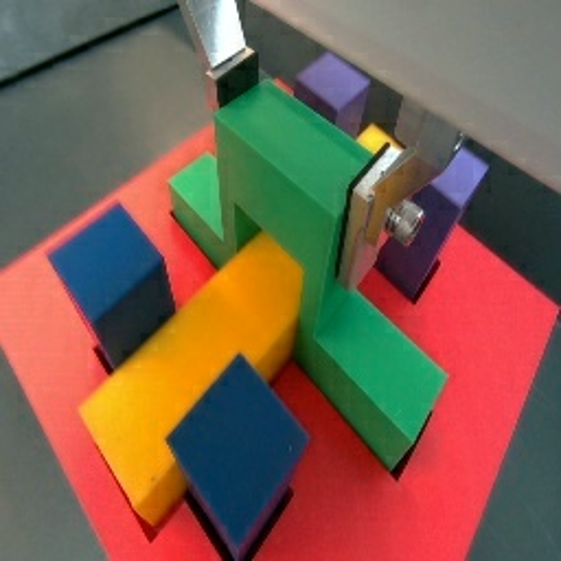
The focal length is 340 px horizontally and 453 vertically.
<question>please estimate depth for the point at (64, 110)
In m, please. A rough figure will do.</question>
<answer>0.32 m</answer>
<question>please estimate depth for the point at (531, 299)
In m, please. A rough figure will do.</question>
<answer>0.20 m</answer>
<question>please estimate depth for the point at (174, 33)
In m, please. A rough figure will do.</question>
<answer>0.39 m</answer>
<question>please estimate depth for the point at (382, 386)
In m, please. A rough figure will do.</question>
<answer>0.14 m</answer>
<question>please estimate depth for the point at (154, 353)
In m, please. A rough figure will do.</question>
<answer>0.13 m</answer>
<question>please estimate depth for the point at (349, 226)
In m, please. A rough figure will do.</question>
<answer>0.11 m</answer>
